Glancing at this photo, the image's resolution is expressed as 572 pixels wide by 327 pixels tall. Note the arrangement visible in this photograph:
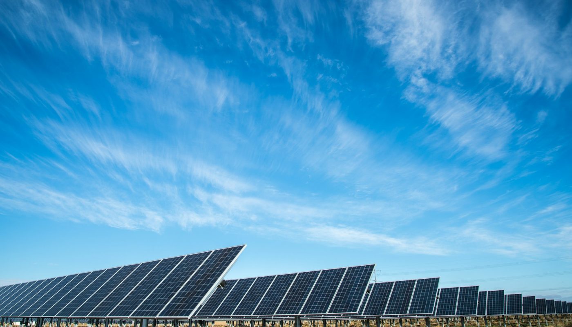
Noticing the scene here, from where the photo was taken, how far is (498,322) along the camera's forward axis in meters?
69.1

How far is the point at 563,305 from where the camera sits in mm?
78688

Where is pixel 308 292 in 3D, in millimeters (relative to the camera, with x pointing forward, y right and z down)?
(31078, 2191, 12642)

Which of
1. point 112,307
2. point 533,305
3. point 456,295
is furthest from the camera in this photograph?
point 533,305

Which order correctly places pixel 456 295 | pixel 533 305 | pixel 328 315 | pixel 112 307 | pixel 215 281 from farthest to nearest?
pixel 533 305, pixel 456 295, pixel 328 315, pixel 112 307, pixel 215 281

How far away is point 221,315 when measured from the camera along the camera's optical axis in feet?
116

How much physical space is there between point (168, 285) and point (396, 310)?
29.9 meters

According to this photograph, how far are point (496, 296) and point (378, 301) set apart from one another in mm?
26395

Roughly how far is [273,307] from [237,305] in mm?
6659

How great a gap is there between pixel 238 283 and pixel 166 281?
20970 millimetres

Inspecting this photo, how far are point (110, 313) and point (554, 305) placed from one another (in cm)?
9039

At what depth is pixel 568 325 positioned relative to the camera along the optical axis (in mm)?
47344

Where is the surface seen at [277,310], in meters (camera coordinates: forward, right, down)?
(30.25, -0.84, 14.03)

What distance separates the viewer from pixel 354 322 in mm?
77625

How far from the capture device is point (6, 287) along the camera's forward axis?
170ft

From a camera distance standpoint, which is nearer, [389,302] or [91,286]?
[91,286]

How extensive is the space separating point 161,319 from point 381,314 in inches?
1145

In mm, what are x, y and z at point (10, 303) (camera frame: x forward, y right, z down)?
(39781, -34653, 17622)

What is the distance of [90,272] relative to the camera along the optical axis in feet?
124

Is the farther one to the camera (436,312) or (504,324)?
(504,324)

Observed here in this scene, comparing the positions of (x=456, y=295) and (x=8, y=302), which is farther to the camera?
(x=456, y=295)

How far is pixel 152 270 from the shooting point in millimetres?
28500

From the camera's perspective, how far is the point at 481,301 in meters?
54.6
